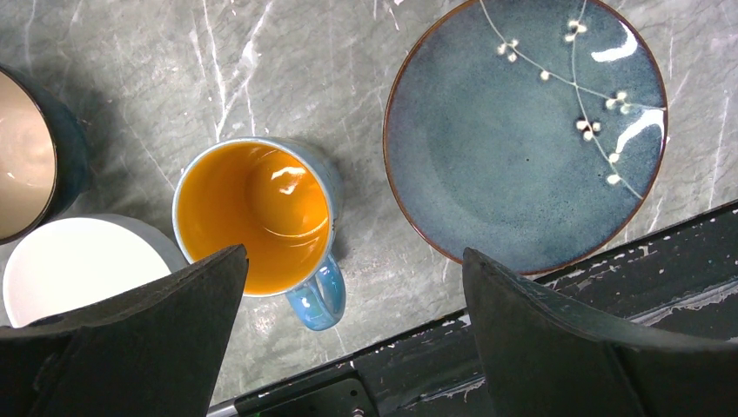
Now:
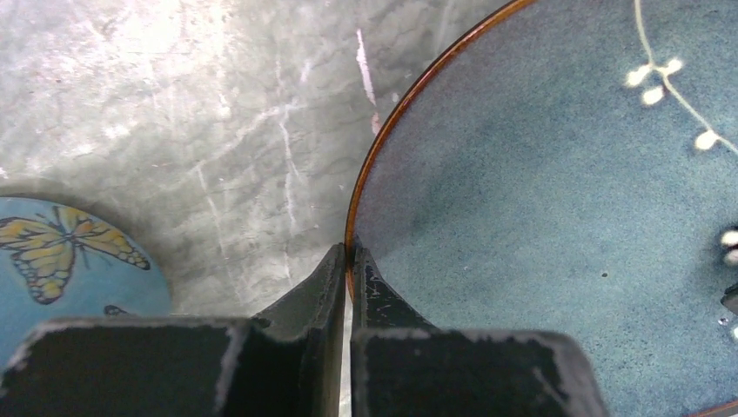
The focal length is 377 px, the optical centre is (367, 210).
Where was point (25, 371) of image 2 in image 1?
on the gripper
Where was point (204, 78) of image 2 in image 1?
[345, 79]
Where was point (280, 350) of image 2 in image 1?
on the gripper
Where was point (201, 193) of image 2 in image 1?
[344, 133]
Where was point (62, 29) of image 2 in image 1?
[296, 68]
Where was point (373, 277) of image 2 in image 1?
on the gripper
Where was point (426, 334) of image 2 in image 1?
on the gripper
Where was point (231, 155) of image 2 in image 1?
[356, 113]
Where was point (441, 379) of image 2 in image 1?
on the gripper
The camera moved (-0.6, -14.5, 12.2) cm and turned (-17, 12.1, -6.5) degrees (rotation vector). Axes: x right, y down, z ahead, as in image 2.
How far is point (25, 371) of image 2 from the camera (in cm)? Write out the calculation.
Same point in image 1: it moves with the camera, so can't triangulate
Depth: about 3.2 cm
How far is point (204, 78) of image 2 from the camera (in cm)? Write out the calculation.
Same point in image 1: (345, 79)
Lens distortion: small
With the camera's turn undone = (345, 79) rotated by (17, -12.1, 6.5) degrees = (277, -81)
Disparity in y = -81 - 78 = -159 px
Pixels from centre = -81 - 210 = -291 px
Depth = (focal length * move down - pixels from centre * move ahead) / disparity = (377 * (-14.5) - (-291) * 12.2) / (-159) = (-5466.5 - (-3550.2)) / (-159) = -1916.3 / (-159) = 12.1 cm
